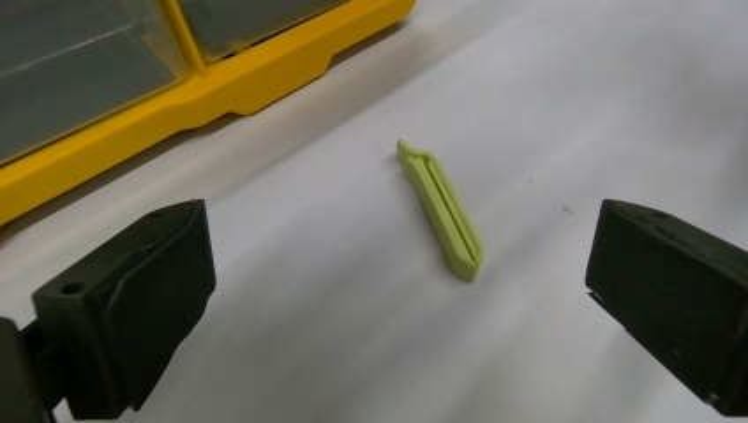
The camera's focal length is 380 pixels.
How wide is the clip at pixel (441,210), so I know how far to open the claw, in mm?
13
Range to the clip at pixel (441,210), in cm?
14.2
